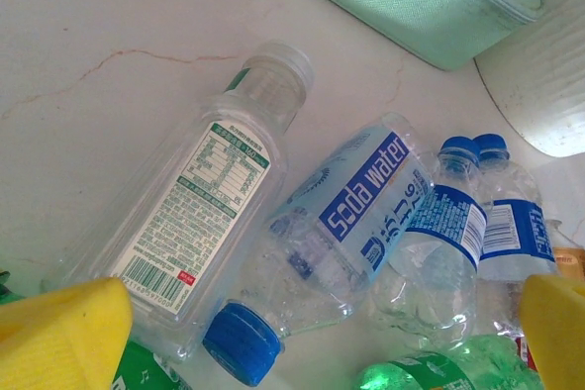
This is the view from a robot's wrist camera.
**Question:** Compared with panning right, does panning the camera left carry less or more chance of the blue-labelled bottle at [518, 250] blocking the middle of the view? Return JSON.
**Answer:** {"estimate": "less"}

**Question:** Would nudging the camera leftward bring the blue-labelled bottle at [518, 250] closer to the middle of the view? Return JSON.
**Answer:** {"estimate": "no"}

